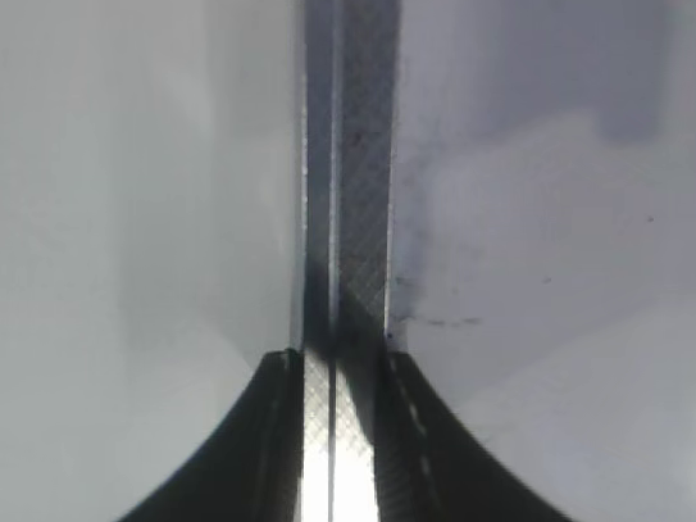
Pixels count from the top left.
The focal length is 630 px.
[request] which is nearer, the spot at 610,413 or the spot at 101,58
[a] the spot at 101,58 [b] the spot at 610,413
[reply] [a] the spot at 101,58
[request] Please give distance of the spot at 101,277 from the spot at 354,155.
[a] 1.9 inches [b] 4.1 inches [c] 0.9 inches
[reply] [a] 1.9 inches
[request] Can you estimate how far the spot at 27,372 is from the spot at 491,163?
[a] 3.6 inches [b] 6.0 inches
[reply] [a] 3.6 inches
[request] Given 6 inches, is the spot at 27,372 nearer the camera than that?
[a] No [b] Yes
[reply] [b] Yes
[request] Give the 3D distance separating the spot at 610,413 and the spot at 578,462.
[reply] 0.5 inches.
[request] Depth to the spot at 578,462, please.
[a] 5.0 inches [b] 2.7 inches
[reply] [a] 5.0 inches
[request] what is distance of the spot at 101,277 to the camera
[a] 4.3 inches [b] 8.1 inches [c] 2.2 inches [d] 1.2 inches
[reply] [a] 4.3 inches
